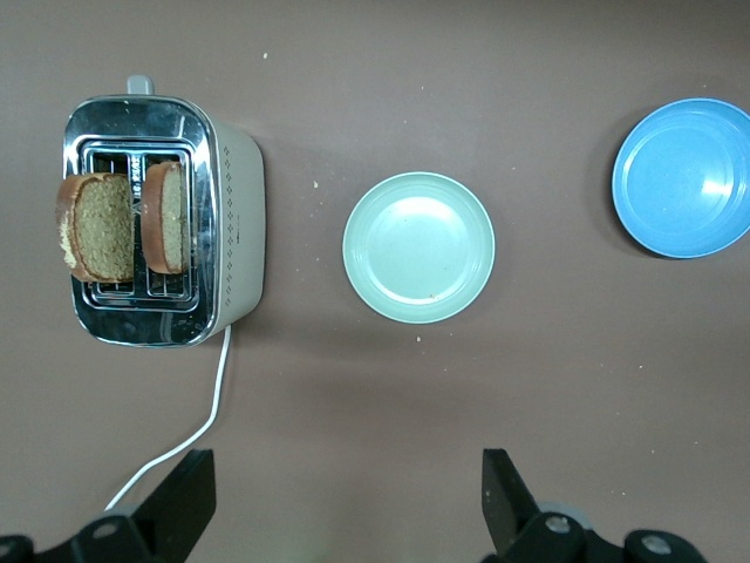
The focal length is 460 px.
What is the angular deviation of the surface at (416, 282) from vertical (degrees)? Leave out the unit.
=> 88
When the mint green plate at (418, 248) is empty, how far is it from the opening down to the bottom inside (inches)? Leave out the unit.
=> 0.6
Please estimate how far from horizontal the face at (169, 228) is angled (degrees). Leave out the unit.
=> 84
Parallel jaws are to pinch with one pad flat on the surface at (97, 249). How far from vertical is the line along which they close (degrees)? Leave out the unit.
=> 78
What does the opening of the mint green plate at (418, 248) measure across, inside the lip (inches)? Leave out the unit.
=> 7.2
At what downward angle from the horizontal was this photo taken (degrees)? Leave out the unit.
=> 82
